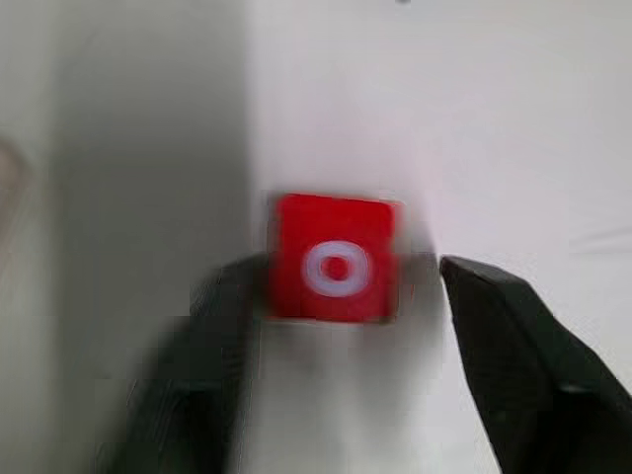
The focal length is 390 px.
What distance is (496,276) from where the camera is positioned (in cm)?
7.9

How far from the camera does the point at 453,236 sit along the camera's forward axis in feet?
0.40

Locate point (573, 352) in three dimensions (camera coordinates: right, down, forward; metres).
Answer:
(0.043, 0.019, 0.063)

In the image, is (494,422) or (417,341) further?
(417,341)

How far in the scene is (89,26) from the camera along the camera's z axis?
11.8 centimetres

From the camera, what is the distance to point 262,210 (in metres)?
0.12

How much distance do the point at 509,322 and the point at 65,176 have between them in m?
0.12

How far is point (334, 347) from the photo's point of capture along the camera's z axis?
11.5 centimetres

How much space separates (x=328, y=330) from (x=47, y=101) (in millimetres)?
108

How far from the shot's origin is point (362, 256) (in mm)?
99

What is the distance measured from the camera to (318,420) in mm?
112

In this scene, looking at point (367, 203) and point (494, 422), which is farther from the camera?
point (367, 203)

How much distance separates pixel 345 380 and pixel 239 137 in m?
0.08

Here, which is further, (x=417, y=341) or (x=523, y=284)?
(x=417, y=341)

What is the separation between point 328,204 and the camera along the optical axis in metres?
0.10

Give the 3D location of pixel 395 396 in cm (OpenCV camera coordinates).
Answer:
(2.5, 4.7, 11.5)

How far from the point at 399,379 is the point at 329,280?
41 millimetres

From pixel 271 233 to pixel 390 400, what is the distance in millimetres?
61

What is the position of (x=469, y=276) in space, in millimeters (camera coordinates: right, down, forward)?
(35, 9, 86)

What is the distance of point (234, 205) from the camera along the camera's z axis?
0.12 metres
